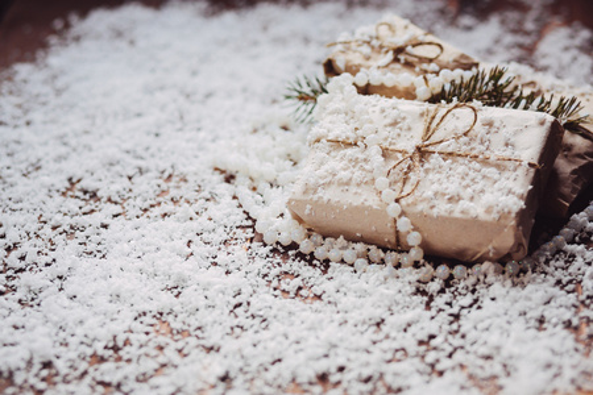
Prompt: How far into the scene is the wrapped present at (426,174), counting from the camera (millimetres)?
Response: about 514 mm

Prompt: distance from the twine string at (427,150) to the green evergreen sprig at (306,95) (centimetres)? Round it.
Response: about 12 cm

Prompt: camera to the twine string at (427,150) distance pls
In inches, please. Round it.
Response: about 20 in

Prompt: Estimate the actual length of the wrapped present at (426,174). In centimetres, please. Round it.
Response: about 16 cm

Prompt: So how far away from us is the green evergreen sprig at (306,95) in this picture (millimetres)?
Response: about 603 mm

